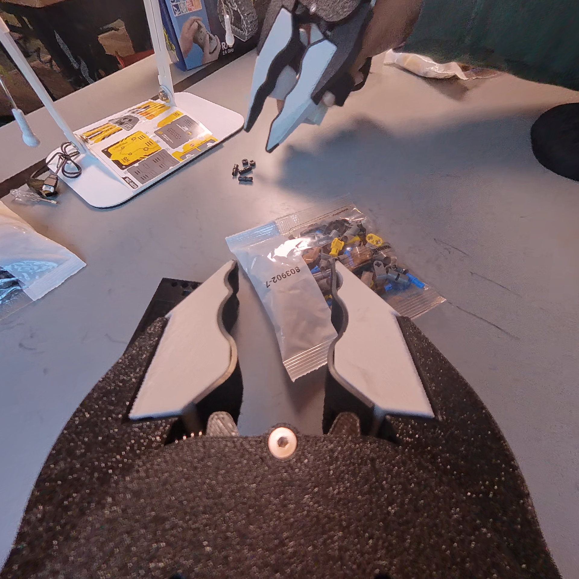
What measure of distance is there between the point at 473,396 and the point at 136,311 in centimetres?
22.1

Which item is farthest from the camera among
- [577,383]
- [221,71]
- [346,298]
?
[221,71]

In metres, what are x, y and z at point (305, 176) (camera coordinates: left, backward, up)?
(-0.018, -0.273, 0.127)

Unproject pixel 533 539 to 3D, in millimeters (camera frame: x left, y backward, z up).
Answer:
(-44, -43, -45)

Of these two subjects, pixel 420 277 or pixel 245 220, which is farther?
pixel 245 220

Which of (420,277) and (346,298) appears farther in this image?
(420,277)

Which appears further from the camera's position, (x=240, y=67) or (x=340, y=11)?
(x=240, y=67)

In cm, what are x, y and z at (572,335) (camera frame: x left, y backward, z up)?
(-19.7, -16.9, -3.2)

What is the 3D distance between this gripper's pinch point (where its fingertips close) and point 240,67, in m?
0.480

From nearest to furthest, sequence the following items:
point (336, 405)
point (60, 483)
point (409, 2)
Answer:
point (60, 483) → point (336, 405) → point (409, 2)

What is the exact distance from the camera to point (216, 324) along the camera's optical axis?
0.290ft

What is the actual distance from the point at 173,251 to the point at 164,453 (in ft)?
0.686

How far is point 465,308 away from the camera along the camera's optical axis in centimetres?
18.4

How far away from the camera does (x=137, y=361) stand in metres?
0.075

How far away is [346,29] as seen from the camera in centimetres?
20.1

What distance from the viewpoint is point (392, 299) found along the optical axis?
7.48 inches

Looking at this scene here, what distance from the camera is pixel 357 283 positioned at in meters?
0.113

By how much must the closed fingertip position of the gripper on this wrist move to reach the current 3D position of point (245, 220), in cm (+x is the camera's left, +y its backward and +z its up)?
(4.4, -9.2, 5.5)

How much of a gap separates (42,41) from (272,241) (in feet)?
6.908

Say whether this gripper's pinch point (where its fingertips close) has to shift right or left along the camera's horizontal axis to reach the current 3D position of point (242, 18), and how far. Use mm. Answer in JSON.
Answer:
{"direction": "left", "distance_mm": 83}

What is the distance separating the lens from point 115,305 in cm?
20.4

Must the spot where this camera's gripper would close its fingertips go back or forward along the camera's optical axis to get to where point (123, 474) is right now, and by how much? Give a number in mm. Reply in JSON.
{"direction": "back", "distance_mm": 102}

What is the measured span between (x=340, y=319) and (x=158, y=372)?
70 millimetres

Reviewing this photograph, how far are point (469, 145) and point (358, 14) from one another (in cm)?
18.3

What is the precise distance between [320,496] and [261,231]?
19.6 cm

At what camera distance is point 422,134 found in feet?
0.978

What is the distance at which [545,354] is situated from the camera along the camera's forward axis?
0.164 m
